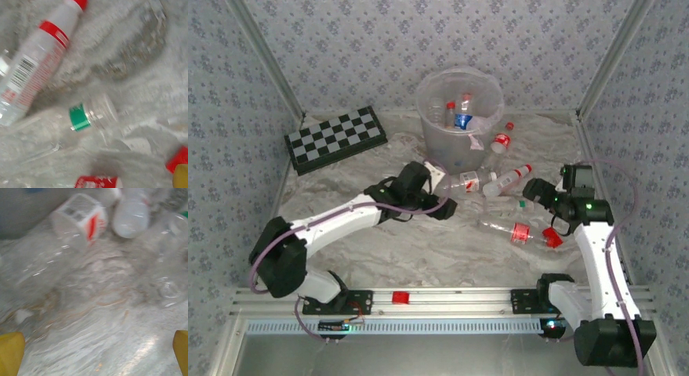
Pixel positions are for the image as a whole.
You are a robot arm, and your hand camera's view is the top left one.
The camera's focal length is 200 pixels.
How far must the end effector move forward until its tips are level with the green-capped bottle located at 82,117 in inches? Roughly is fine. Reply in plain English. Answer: 5 in along the approach axis.
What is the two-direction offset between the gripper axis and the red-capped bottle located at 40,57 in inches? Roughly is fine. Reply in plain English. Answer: You'd go 2 in to the left and 1 in up.
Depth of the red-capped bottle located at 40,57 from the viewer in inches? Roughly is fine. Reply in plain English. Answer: The camera is 10 in from the red-capped bottle located at 40,57.
